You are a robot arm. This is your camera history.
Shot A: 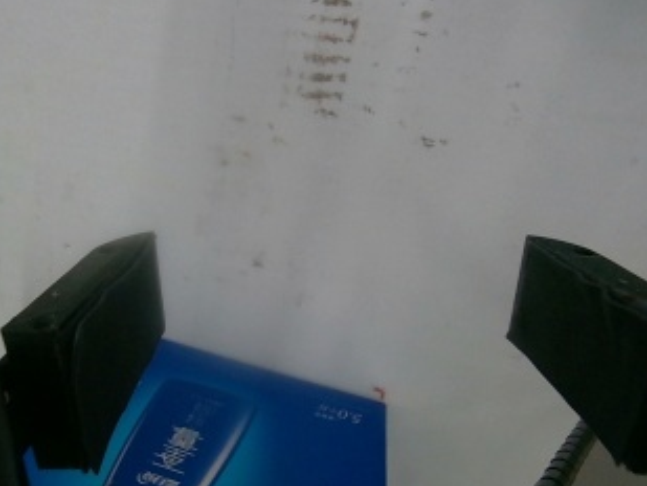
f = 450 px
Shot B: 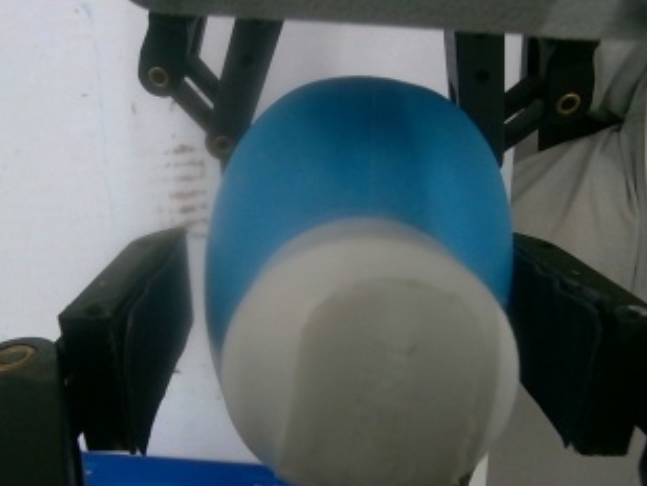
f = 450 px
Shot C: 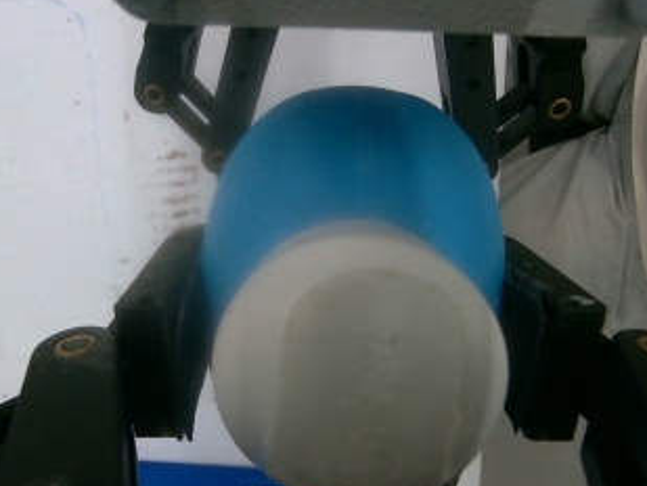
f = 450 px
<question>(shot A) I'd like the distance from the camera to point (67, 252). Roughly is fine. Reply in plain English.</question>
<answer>Estimated at 343 mm.</answer>
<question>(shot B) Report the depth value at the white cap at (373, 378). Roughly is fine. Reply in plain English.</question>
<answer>Around 54 mm.</answer>
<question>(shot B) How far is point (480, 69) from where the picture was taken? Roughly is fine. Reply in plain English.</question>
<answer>Somewhere near 80 mm.</answer>
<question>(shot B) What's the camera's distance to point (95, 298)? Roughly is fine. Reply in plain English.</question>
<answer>The depth is 91 mm.</answer>
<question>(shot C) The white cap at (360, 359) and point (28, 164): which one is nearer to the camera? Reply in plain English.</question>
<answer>The white cap at (360, 359), it seems.</answer>
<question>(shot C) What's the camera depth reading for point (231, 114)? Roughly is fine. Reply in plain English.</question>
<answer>I'd estimate 114 mm.</answer>
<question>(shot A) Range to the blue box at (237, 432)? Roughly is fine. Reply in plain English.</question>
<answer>About 280 mm.</answer>
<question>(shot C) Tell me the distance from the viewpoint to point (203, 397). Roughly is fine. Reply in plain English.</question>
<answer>Point (203, 397) sits about 371 mm away.</answer>
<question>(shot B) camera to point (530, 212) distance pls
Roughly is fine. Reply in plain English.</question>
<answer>Close to 470 mm.</answer>
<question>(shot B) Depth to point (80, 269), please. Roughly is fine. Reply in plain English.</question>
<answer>Estimated at 353 mm.</answer>
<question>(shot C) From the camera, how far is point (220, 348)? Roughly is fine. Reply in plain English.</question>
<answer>Roughly 65 mm from the viewpoint.</answer>
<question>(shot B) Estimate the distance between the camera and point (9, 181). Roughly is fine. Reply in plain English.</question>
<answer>341 mm from the camera.</answer>
